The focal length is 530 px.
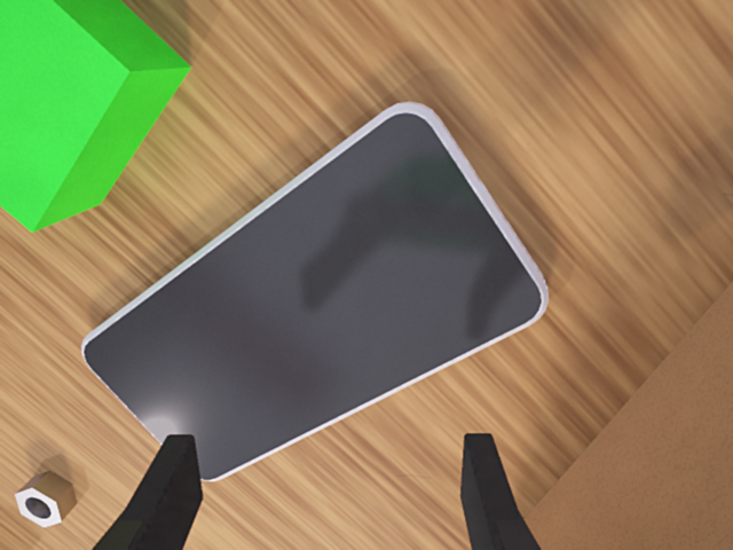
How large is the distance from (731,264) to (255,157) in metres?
0.132

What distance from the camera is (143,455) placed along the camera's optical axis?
8.23 inches

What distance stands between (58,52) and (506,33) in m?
0.105

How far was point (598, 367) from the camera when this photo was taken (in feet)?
0.514

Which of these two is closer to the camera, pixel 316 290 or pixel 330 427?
pixel 316 290

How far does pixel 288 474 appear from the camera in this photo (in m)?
0.198

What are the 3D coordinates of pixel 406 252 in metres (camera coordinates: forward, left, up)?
(0.145, -0.011, 0.006)

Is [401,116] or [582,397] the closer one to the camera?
[401,116]

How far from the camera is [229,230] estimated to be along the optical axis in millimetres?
154

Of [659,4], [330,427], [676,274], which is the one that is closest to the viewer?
[659,4]

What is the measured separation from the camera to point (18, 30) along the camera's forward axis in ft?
0.394

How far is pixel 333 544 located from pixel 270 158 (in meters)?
0.152

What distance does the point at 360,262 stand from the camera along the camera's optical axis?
14.9 centimetres

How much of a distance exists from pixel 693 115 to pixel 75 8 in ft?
0.483

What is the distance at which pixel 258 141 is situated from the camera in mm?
149

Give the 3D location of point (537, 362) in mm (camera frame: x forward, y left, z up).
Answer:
(160, -52, -27)

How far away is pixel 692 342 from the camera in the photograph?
0.468 ft
